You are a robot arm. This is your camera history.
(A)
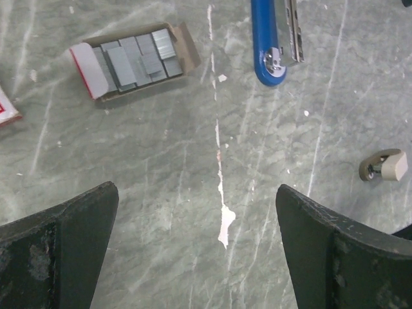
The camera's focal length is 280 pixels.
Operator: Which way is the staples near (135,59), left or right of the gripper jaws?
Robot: left
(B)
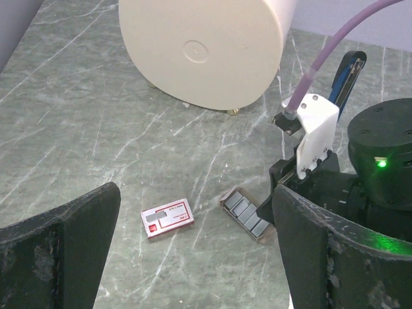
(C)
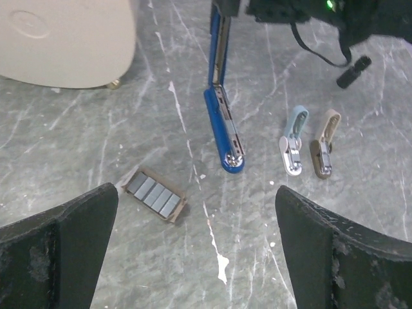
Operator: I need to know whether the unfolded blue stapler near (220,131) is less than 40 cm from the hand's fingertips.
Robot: yes
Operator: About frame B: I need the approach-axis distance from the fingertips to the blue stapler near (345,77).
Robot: 28.7 cm
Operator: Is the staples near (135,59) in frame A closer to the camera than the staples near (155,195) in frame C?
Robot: yes
